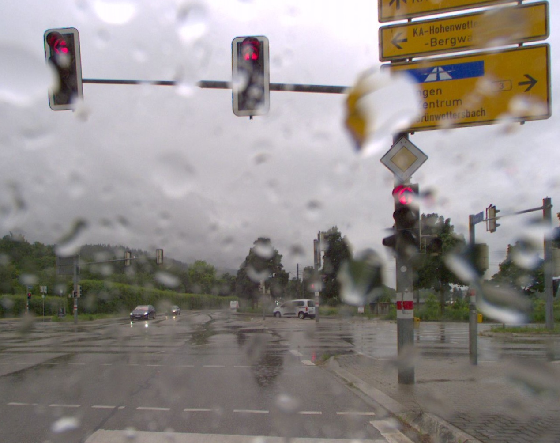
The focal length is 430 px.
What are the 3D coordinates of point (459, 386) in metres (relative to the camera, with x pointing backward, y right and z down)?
(-7.26, 2.96, 2.74)

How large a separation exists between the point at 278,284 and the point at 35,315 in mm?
30294

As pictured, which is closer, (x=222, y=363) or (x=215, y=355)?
(x=222, y=363)

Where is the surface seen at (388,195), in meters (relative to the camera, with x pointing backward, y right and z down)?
(-8.30, 1.91, -0.42)

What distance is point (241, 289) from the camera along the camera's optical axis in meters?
63.1

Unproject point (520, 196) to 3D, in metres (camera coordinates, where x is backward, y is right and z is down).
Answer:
(-8.04, 3.99, -0.33)

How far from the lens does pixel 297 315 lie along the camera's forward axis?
129 feet

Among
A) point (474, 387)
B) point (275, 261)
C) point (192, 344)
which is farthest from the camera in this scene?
point (275, 261)

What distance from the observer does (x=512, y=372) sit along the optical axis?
29.5 ft

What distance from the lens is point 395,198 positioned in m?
7.92

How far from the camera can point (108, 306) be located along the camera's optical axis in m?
47.7

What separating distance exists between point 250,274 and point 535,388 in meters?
46.1

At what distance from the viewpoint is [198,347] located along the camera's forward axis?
13.6m

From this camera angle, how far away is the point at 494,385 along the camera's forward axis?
294 inches

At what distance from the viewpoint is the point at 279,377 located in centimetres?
803

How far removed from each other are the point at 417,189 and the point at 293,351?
6300 millimetres

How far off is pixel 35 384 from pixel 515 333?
58.1 ft

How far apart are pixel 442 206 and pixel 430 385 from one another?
3086mm

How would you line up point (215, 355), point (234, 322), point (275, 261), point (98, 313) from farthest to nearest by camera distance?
point (275, 261) > point (98, 313) > point (234, 322) > point (215, 355)

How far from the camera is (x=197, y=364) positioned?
9.87 meters

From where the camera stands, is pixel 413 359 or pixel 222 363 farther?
pixel 413 359

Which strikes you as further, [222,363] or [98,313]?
[98,313]

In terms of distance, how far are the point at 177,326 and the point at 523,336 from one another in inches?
707
